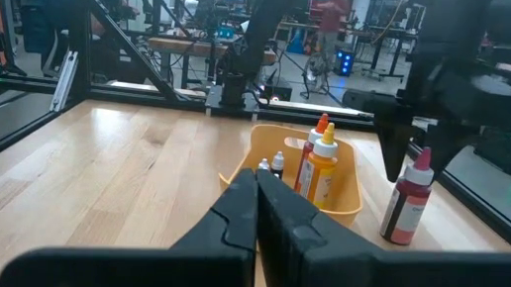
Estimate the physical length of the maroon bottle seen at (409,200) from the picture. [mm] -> About 121 millimeters
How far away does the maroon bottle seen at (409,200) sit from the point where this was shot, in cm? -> About 36.0 centimeters
